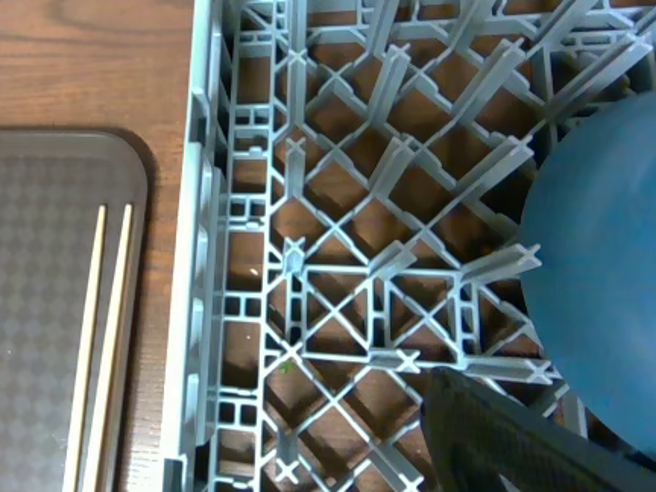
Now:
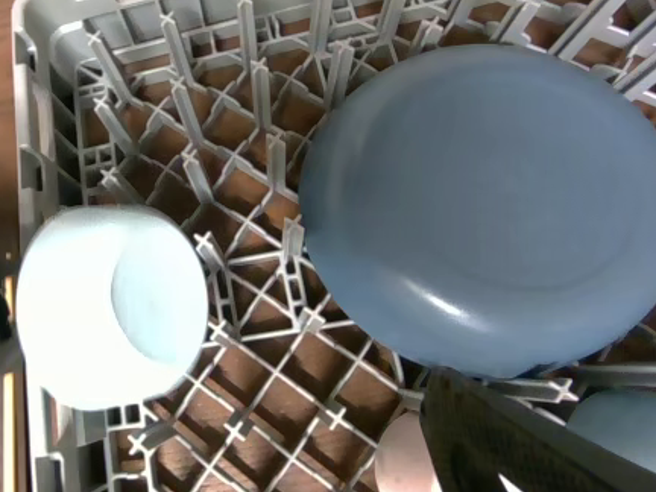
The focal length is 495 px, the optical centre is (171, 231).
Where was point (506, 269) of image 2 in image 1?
out of view
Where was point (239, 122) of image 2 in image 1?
[427, 109]
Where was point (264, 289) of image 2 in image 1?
[432, 312]
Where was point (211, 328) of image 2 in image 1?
[356, 340]
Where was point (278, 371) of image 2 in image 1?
hidden
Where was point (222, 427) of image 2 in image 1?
[345, 452]
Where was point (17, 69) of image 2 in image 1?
out of view
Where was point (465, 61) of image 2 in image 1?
out of view
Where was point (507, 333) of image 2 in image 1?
out of view
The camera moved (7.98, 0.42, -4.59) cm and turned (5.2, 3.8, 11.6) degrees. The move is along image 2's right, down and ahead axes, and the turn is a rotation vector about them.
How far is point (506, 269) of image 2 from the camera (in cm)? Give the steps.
Match in image 1: out of view, so can't triangulate
Estimated depth ≈ 24.3 cm
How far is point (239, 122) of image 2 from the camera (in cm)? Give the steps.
Match in image 1: (427, 109)
Lens distortion: small
Without the rotation = (427, 109) rotated by (-5.2, -3.8, -11.6) degrees = (358, 115)
Shift in x = 358 - 239 = 119 px
Pixels from centre = 358 - 171 = 187 px
Depth = (focal length * move right - pixels from centre * move ahead) / shift = (495 * 7.98 - 187 * (-4.59)) / 119 = (3950.1 - (-858.33)) / 119 = 4808.43 / 119 = 40.4 cm
